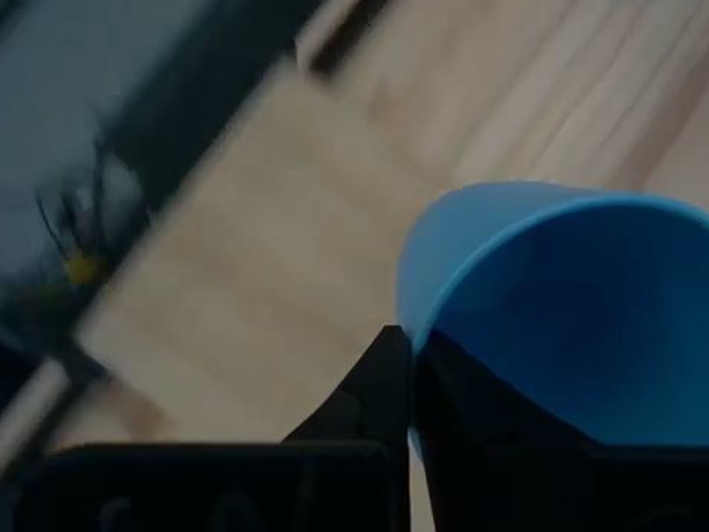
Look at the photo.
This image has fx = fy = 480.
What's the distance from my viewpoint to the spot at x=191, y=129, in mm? It's 436 mm away.
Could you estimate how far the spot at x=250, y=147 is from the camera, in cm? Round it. Looks like 27 cm.
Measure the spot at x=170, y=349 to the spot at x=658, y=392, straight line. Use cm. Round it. Around 23 cm, point to point.
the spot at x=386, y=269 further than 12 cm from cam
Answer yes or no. yes
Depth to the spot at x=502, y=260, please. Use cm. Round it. Estimated at 18 cm.
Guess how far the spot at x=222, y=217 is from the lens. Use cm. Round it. 27 cm.
